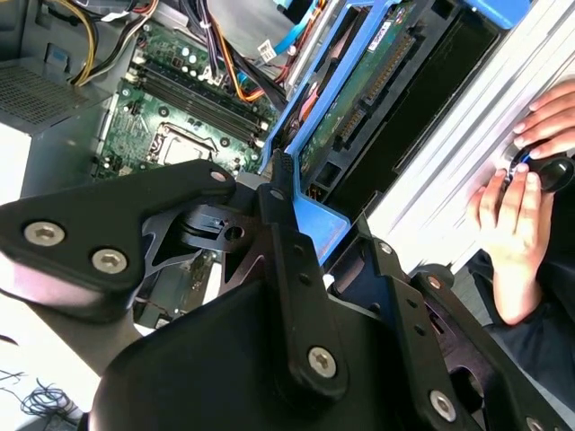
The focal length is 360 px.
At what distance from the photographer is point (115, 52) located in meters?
0.362

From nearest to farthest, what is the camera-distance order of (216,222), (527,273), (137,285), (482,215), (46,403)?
(137,285) < (216,222) < (482,215) < (527,273) < (46,403)

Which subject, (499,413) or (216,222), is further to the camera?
(216,222)

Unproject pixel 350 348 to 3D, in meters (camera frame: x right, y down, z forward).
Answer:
(0.014, 0.030, 0.078)

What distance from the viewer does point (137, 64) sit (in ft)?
1.171

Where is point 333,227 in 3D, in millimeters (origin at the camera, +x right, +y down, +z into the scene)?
(17, 5, 130)

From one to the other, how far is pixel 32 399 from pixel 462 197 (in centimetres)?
227.4

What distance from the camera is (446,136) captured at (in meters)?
0.437

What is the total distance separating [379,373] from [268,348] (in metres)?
0.026

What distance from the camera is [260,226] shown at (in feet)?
0.330

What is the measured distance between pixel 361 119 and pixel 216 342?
0.095m

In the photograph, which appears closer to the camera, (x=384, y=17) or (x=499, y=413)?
(x=499, y=413)

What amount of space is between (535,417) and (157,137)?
41.0 cm

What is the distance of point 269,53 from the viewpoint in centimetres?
33.7

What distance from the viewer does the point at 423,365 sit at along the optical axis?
0.245 feet

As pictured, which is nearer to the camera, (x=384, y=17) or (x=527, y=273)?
(x=384, y=17)

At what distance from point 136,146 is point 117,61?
9.3 cm

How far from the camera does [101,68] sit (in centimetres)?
36.5

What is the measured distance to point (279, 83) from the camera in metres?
0.337

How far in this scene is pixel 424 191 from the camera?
1.555 ft

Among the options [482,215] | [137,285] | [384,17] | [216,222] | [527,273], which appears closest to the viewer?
[137,285]

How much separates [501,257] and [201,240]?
1.650 ft

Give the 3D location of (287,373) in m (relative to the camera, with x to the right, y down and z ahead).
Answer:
(0.000, 0.027, 0.060)
